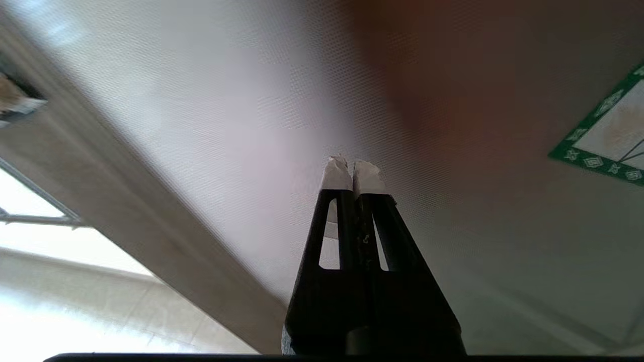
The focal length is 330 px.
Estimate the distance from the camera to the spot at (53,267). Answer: approximately 2.74 metres
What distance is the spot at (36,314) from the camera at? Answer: approximately 2.42 metres
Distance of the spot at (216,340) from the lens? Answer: approximately 1.67 metres
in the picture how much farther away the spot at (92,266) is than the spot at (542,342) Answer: approximately 1.85 metres
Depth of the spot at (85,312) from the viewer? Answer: approximately 2.22 metres
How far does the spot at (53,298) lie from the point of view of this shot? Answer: approximately 2.49 metres
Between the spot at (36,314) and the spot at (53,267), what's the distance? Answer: approximately 0.45 metres
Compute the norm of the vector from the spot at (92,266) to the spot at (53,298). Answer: approximately 0.36 metres
